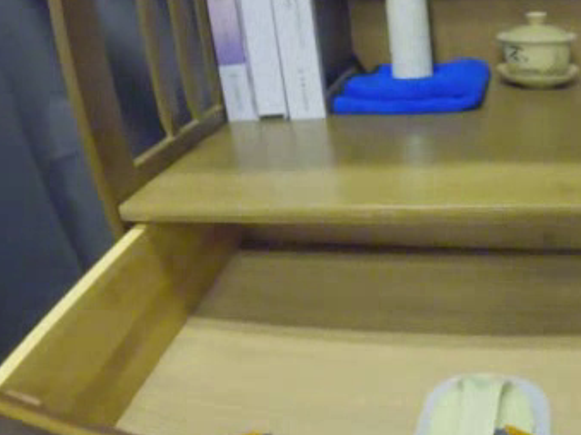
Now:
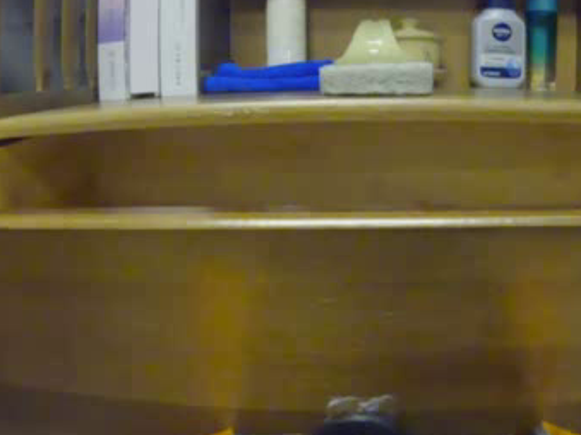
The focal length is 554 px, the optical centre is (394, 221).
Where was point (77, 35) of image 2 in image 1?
[195, 56]
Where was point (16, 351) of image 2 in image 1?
out of view
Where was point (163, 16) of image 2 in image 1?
[281, 39]
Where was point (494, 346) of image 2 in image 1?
out of view
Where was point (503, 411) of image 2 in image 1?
out of view
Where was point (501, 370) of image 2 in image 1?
out of view
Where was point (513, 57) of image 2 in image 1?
out of view
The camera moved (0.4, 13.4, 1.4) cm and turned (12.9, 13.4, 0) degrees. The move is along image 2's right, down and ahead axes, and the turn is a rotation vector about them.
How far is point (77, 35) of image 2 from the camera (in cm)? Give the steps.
Match in image 1: (195, 56)
Lens distortion: too large to triangulate
Depth by eye: about 41.3 cm
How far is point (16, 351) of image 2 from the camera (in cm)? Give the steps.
Match in image 1: out of view, so can't triangulate
Depth by eye: about 13.1 cm
